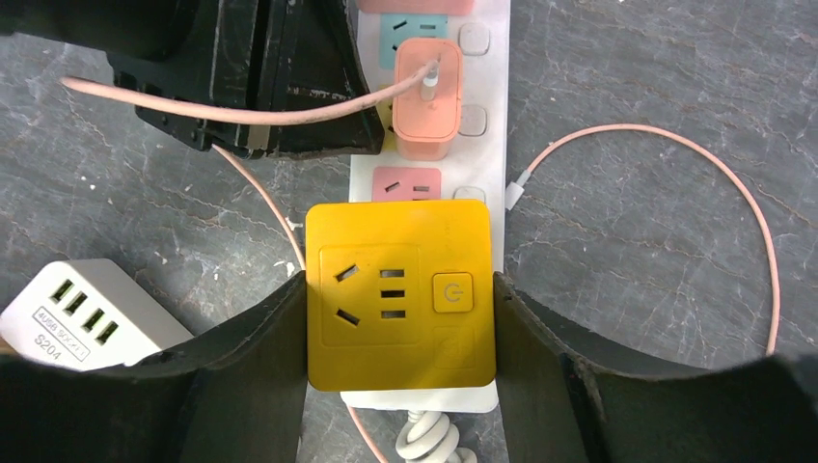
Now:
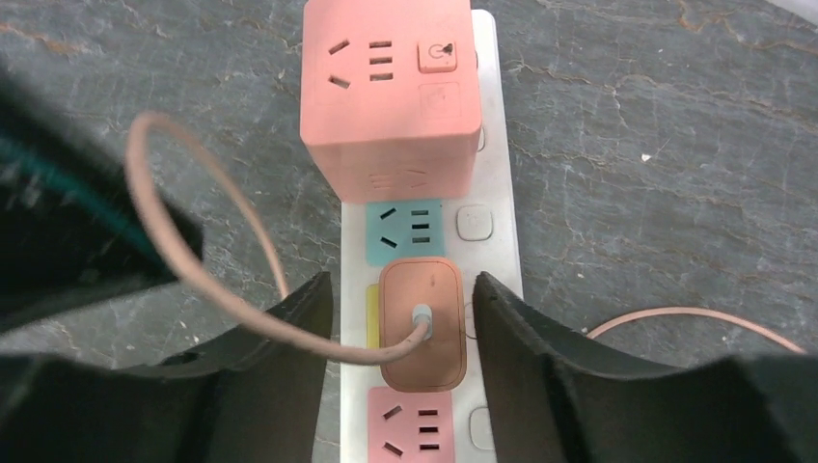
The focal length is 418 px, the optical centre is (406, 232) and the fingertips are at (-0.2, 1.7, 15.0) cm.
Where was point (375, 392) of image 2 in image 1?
[380, 170]
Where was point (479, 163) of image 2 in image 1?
out of view
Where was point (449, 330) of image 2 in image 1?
[449, 94]
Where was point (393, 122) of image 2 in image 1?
out of view
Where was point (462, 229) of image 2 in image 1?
[463, 41]
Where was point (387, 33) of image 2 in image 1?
out of view
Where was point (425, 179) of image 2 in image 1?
out of view
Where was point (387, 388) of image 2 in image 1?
[390, 165]
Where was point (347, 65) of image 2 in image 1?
out of view
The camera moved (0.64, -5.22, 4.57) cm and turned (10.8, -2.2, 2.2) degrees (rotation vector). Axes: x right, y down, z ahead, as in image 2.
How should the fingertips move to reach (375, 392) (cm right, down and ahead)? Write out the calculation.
Same point in image 1: (380, 170)
Lens distortion: small
With the camera's turn undone = (380, 170) rotated by (-10.8, 2.2, -2.2) degrees = (395, 250)
Parallax in y = 250 − 392 = -142 px
Pixels from centre = 250 − 232 = 18 px
Depth = (focal length × move down − pixels from centre × move ahead) ÷ parallax = (418 × (-5.22) − 18 × 4.57) ÷ (-142) = (-2181.96 − 82.26) ÷ (-142) = -2264.22 ÷ (-142) = 15.9 cm
Right of the camera = (x − centre x) × depth ÷ focal length = (375 − 406) × 15.9 ÷ 418 = -1.2 cm
Down from the camera = (y − centre y) × depth ÷ focal length = (392 − 232) × 15.9 ÷ 418 = 6.1 cm
From the fingertips = (right, down, depth) − fingertips = (-1.2, 6.1, 15.9) − (-0.2, 1.7, 15.0) = (-1.0, 4.4, 0.9) cm
Would closing now pinch that exact spot? no
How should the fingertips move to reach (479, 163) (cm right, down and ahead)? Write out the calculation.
Same point in image 1: out of view, so can't triangulate
Estimated depth ≈ 19.2 cm
Right of the camera = (x − centre x) × depth ÷ focal length = (479 − 406) × 19.2 ÷ 418 = 3.4 cm
Down from the camera = (y − centre y) × depth ÷ focal length = (163 − 232) × 19.2 ÷ 418 = -3.2 cm
From the fingertips = (right, down, depth) − fingertips = (3.4, -3.2, 19.2) − (-0.2, 1.7, 15.0) = (3.6, -4.9, 4.2) cm
Would closing now pinch that exact spot? no
